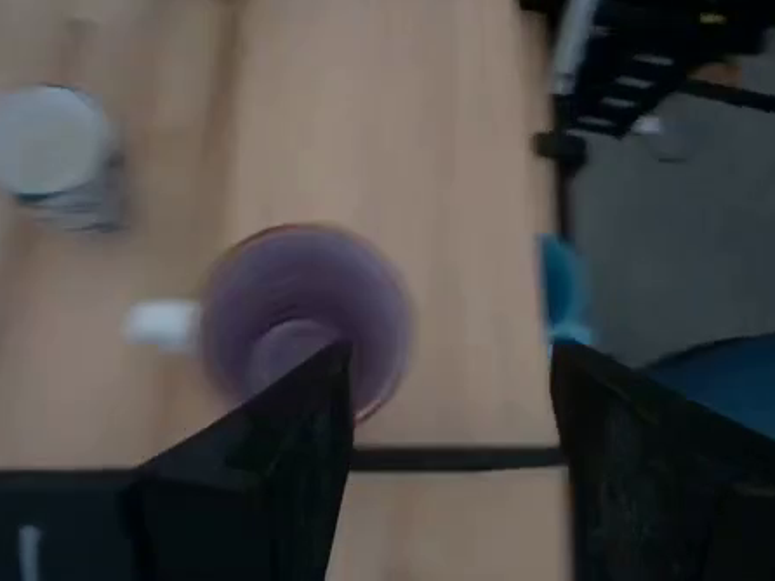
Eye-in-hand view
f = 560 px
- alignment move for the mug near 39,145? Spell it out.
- Left by twenty-six centimetres, then up by one centimetre.
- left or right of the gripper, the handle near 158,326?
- Left.
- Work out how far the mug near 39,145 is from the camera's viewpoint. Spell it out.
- Thirty-seven centimetres.
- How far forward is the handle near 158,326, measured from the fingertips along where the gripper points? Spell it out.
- Eleven centimetres.
